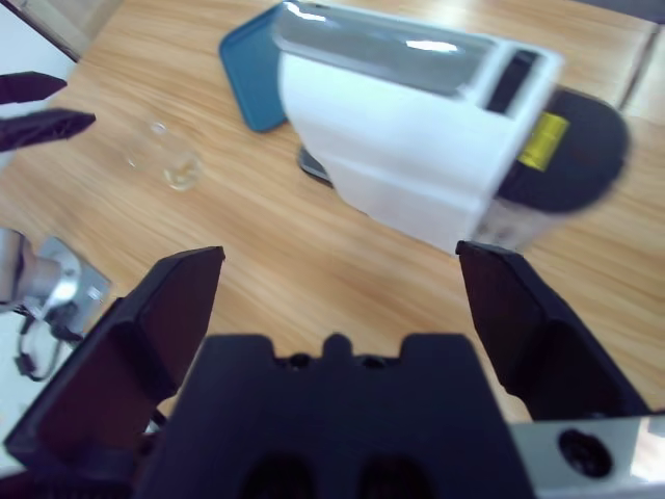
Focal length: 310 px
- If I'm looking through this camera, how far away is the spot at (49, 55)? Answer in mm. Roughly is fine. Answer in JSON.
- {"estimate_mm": 652}
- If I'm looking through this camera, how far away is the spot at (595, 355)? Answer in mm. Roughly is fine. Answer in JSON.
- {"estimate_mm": 63}
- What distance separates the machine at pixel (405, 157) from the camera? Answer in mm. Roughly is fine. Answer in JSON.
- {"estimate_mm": 240}
